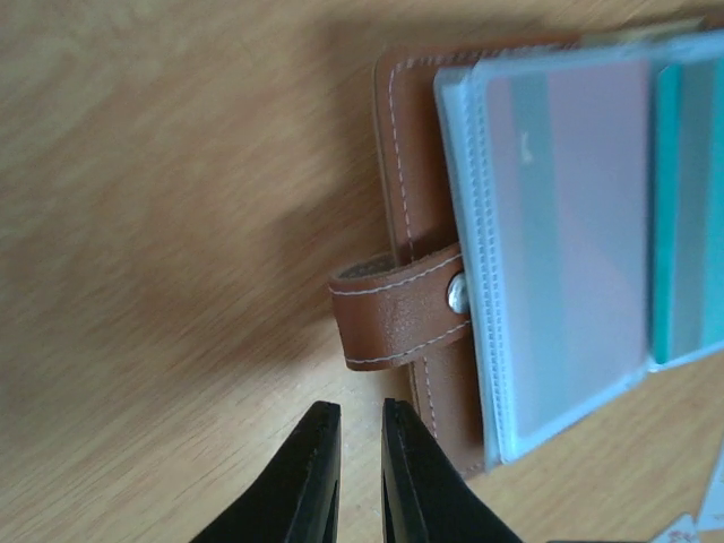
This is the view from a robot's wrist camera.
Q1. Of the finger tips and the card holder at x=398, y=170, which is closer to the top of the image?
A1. the card holder at x=398, y=170

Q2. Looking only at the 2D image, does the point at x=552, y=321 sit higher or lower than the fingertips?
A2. higher

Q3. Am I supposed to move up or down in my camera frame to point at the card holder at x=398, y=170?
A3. up

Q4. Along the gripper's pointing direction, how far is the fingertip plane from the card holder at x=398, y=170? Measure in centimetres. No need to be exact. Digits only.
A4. 2

